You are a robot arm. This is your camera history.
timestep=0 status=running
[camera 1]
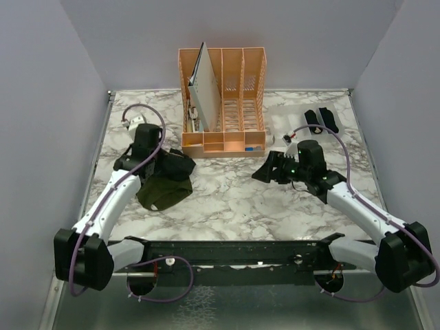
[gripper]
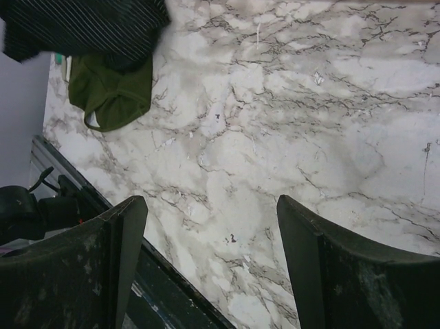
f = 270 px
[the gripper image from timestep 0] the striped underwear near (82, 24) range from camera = 12.3 inches
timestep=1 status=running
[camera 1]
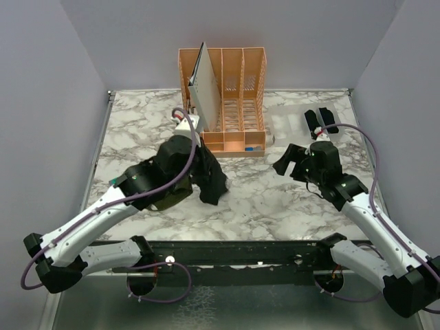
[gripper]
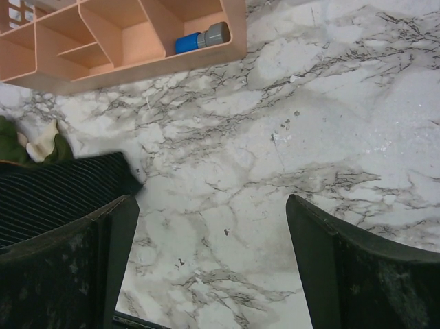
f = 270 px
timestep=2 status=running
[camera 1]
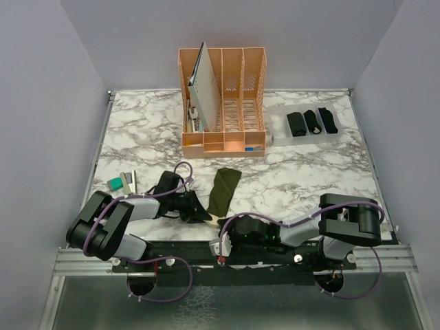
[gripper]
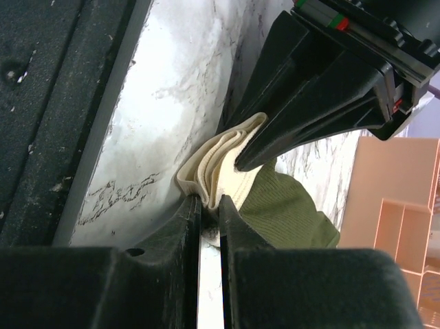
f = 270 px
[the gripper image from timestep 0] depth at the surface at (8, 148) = 26.0 inches
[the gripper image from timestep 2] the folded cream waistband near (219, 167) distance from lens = 5.5 inches
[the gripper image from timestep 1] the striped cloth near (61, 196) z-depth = 12.1 inches
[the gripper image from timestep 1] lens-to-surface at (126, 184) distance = 14.6 inches
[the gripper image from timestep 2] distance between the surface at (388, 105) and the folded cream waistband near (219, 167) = 4.5 inches
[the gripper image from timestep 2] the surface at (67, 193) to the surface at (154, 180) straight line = 1.5 inches
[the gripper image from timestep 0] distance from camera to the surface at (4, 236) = 16.4 inches
